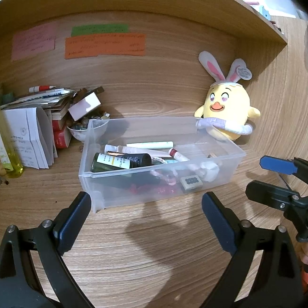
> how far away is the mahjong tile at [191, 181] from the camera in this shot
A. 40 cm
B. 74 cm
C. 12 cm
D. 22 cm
D. 22 cm
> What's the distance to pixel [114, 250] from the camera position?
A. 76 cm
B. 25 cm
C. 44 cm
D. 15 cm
D. 15 cm
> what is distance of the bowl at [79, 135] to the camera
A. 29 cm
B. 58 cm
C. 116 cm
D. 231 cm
A. 29 cm
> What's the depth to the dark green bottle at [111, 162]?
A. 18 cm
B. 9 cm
A. 18 cm
